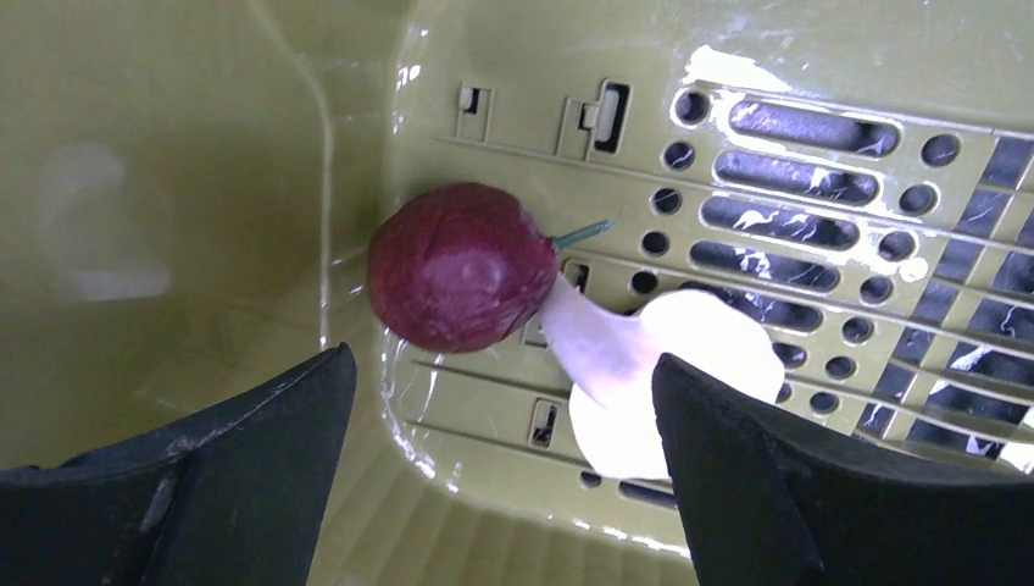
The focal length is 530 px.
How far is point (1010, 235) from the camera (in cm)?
16.4
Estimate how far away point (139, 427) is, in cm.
12.2
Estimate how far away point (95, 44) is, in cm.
8.9
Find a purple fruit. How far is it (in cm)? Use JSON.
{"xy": [461, 265], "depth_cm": 15.5}
